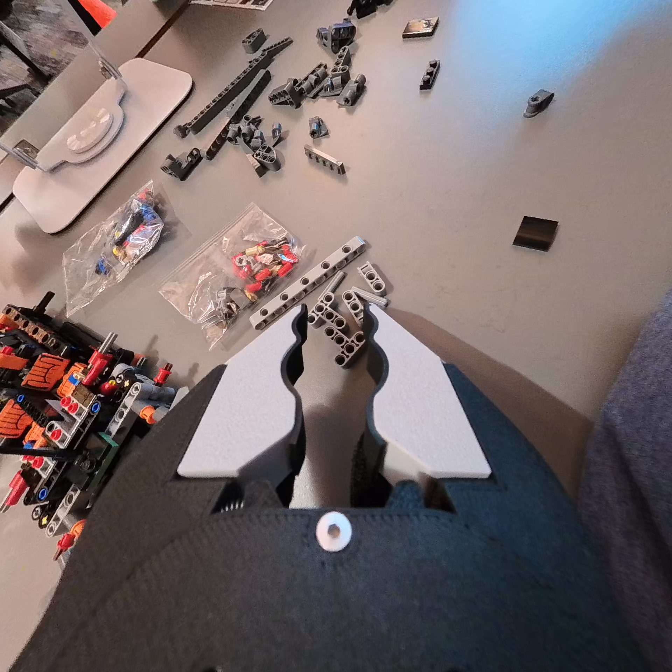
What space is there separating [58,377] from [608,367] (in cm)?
31.7

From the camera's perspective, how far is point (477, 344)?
5.60 inches

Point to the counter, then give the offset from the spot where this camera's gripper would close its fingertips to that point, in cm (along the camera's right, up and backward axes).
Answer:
(436, 182), offset (6.4, 8.2, -2.7)

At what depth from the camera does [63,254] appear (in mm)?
275

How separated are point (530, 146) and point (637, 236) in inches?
3.05

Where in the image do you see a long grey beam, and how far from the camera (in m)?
(308, 281), 0.175 m

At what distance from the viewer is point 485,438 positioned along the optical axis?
0.069 meters

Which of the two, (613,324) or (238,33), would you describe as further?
(238,33)

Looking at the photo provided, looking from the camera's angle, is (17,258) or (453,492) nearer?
(453,492)

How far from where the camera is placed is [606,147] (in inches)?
6.07

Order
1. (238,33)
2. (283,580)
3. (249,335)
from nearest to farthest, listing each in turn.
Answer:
(283,580) < (249,335) < (238,33)

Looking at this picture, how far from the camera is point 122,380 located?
0.166m

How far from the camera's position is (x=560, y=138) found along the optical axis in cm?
16.3

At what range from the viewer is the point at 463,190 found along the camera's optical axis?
0.171 meters

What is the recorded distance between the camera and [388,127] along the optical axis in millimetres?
205

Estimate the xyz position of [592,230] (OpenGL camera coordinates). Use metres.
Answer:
(0.130, 0.053, -0.143)

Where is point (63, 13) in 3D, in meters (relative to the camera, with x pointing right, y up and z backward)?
(-2.885, 3.411, -2.982)

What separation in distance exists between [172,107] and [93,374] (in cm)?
29.1

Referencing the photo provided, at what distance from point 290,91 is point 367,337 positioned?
0.229 metres
